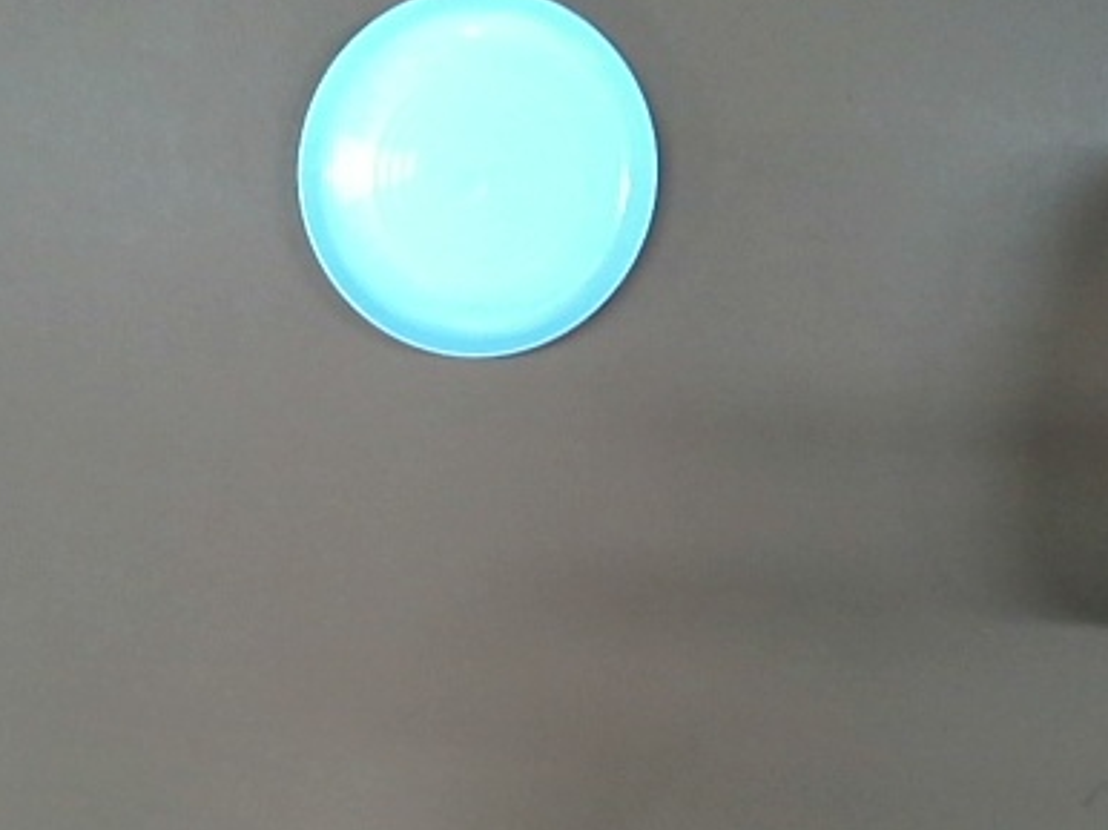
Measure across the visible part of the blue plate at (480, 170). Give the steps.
Actual span ≈ 18.7 cm
Edge pixels: (297, 172), (658, 172)
Span in the image = 658 - 297 = 361 px
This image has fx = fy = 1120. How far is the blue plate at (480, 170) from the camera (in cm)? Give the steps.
Distance from the camera = focal length · actual span / span in the image = 1120 · 18.7 / 361 = 58.0 cm
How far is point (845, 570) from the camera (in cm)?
62.6
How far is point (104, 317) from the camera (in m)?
0.615
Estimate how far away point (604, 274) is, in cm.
58.7
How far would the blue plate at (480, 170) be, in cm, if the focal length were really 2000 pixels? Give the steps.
Distance from the camera = focal length · actual span / span in the image = 2000 · 18.7 / 361 = 103.6 cm
